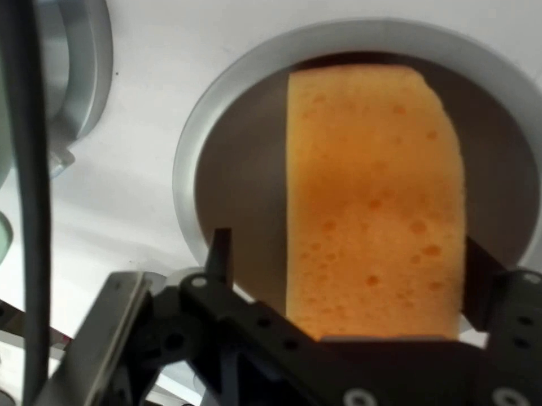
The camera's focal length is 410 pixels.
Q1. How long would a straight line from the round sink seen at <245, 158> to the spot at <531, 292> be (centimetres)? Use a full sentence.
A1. Measured in 3D, the distance from the round sink seen at <245, 158> to the spot at <531, 292> is 11 centimetres.

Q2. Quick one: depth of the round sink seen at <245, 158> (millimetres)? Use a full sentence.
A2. The distance between the lens and the round sink seen at <245, 158> is 179 millimetres.

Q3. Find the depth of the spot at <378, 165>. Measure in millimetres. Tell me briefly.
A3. The spot at <378, 165> is at a depth of 130 millimetres.

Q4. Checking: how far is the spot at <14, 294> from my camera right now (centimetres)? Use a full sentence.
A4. Relative to the camera, the spot at <14, 294> sits at a depth of 27 centimetres.

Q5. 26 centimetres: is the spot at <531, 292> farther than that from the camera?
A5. no

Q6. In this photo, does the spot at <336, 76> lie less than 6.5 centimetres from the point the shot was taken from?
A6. no

